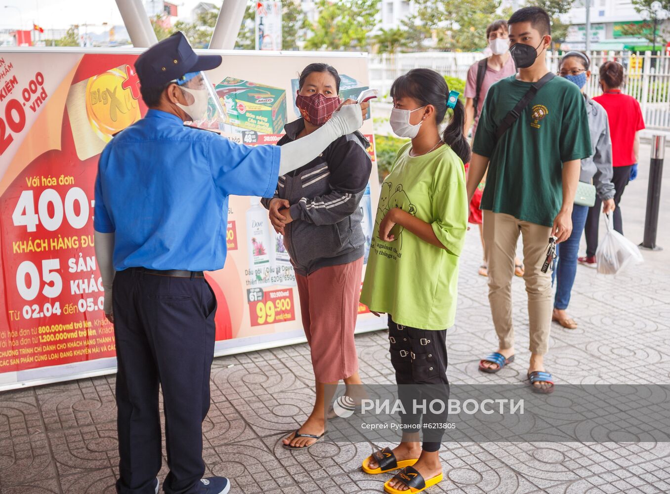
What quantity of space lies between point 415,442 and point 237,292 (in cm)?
177

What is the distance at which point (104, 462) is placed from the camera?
10.8 feet

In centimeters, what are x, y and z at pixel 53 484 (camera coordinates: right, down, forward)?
(-129, 109, 310)

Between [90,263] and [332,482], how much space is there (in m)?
2.08

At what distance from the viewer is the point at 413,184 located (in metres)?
2.98

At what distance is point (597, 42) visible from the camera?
111 ft

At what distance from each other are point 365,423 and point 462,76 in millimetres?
16760

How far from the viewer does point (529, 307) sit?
13.7 ft

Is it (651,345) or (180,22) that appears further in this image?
(180,22)

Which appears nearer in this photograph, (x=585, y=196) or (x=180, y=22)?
(x=585, y=196)

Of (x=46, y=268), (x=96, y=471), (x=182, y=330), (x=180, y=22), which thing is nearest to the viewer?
(x=182, y=330)

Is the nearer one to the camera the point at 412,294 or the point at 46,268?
the point at 412,294

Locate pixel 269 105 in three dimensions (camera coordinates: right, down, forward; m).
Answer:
(-0.44, -0.93, 4.47)

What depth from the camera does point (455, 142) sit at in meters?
3.01

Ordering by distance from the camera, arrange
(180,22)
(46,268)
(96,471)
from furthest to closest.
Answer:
(180,22)
(46,268)
(96,471)

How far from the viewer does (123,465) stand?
2.80 metres

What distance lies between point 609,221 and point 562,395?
6.11ft

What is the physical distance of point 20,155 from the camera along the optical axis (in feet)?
12.9

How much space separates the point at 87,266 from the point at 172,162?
197 cm

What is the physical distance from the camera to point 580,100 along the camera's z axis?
12.3 feet

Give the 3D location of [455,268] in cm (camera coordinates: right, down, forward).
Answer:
(55, 10, 307)

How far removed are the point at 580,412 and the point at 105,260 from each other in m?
2.64

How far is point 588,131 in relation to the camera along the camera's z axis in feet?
12.5
